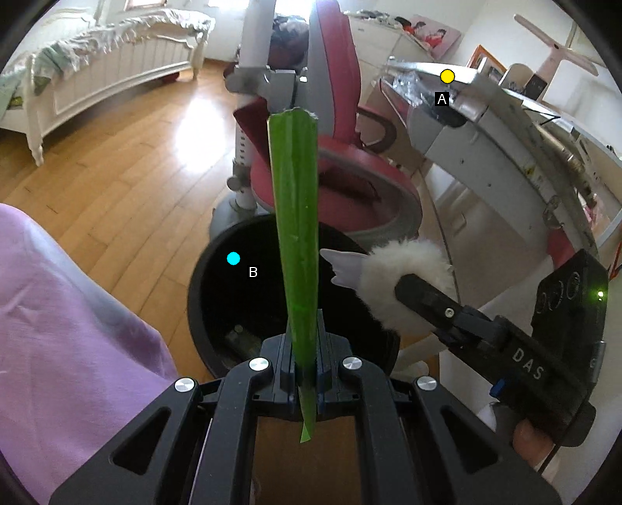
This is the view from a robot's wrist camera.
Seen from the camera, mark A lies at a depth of 19.0 cm.
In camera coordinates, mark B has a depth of 33.0 cm.
